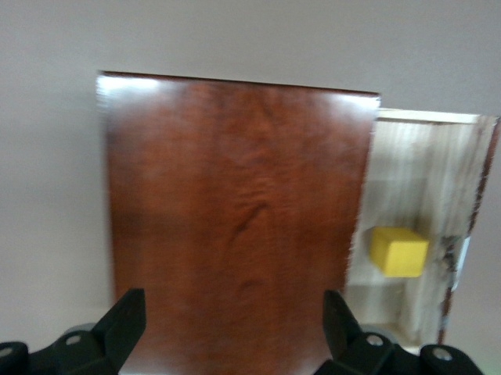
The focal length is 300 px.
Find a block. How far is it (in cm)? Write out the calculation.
Pixel: (398, 252)
Endpoints: (368, 250), (426, 253)
Size in the image = sqrt((426 - 368)**2 + (253 - 250)**2) = 58 px
Actual size ~ 7.2 cm
Depth = focal length * actual size / size in the image = 300 * 7.2 / 58 = 37.2 cm
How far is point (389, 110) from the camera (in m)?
0.338
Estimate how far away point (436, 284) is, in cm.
38.6
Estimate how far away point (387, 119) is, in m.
0.378
